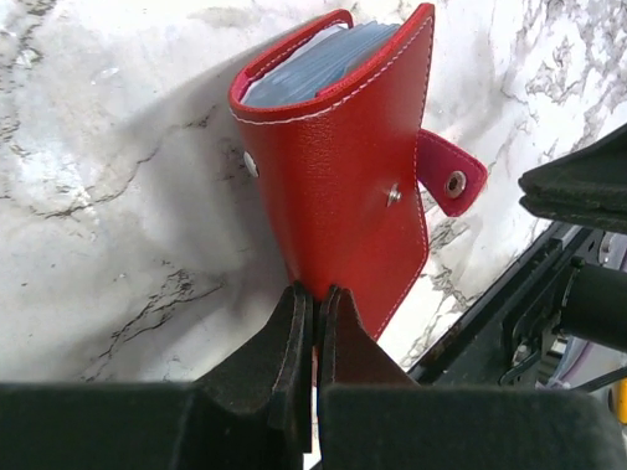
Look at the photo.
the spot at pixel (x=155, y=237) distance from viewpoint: 5.5 inches.
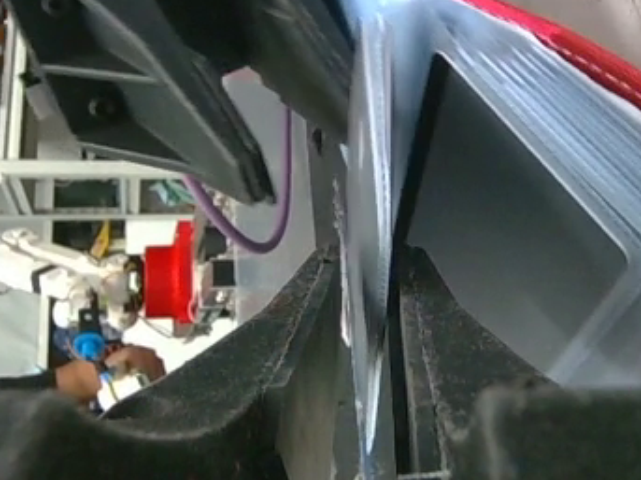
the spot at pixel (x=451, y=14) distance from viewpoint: 5.2 inches.
